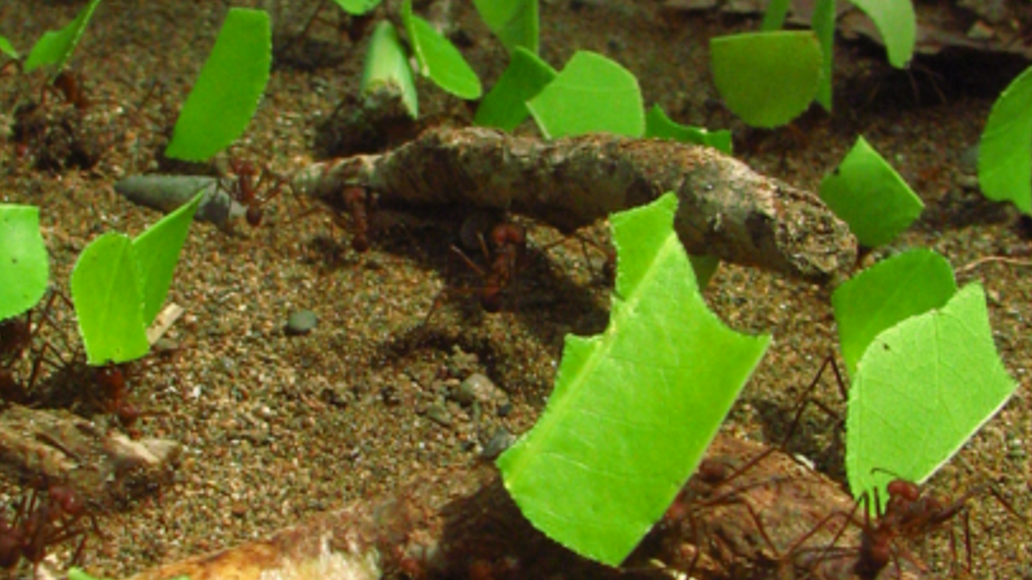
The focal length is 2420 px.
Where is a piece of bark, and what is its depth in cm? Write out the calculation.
Location: (608, 186)
Edges: (298, 171), (852, 237)
Apparent size = √((852 − 298)² + (237 − 171)²) = 558 px
True size ≈ 4.4 cm
Depth = focal length × true size / apparent size = 2420 × 4.4 / 558 = 19.1 cm
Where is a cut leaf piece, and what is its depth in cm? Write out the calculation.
Location: (631, 400)
Edges: (573, 550), (674, 197)
Apparent size = √((674 − 573)² + (550 − 197)²) = 367 px
True size ≈ 2.4 cm
Depth = focal length × true size / apparent size = 2420 × 2.4 / 367 = 15.8 cm
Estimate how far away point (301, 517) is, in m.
0.17
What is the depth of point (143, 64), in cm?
22.6
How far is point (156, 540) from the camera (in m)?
0.17
